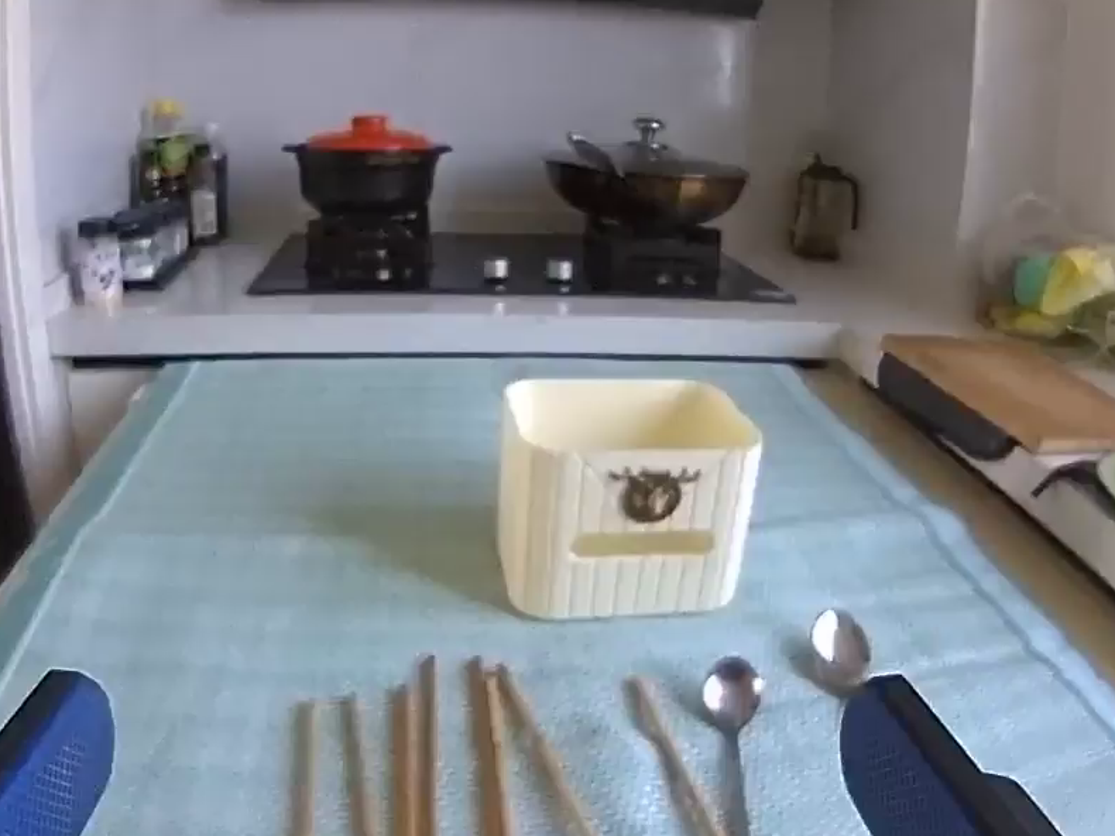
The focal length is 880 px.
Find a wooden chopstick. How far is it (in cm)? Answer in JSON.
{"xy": [521, 711], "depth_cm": 48.0}
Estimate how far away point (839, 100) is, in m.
1.437
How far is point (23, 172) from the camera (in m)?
0.895
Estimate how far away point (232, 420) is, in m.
0.871
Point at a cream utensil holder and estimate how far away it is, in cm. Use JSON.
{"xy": [623, 507], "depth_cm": 53.7}
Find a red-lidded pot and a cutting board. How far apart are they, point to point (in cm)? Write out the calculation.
Red-lidded pot: at (373, 170), depth: about 118.6 cm
Cutting board: at (1015, 386), depth: about 80.0 cm
Difference across the image: about 78.5 cm
Depth difference = 118.6 - 80.0 = 38.6 cm
Total distance = sqrt(difference across the image^2 + depth difference^2) = sqrt(78.5^2 + 38.6^2) = 87.5 cm
